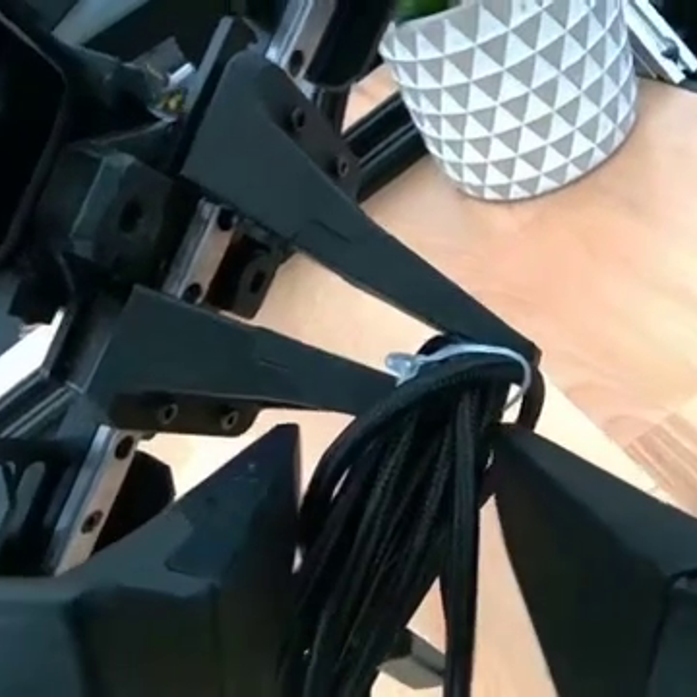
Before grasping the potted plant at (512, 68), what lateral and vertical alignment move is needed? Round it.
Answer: 8 cm right / 8 cm up
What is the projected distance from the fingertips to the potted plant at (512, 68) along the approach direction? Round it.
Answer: 26 cm
